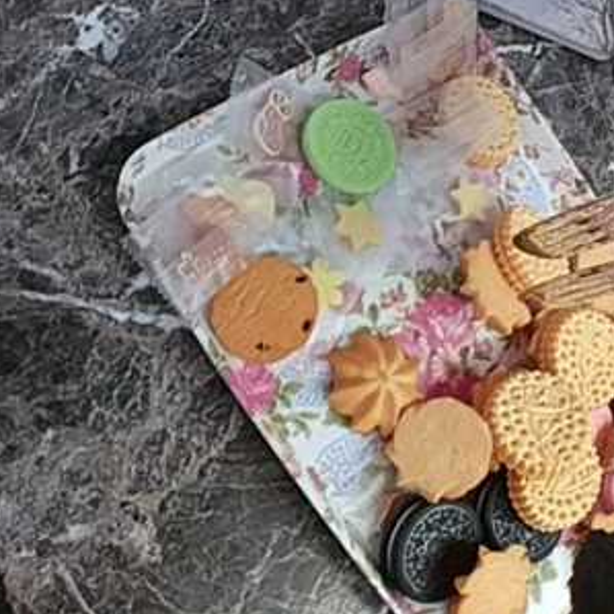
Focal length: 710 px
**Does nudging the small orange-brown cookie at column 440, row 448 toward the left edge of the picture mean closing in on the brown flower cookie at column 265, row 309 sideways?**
yes

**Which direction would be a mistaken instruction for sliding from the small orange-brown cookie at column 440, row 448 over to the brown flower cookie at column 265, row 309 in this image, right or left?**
right

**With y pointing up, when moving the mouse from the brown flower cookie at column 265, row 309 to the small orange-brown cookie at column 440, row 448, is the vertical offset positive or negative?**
negative

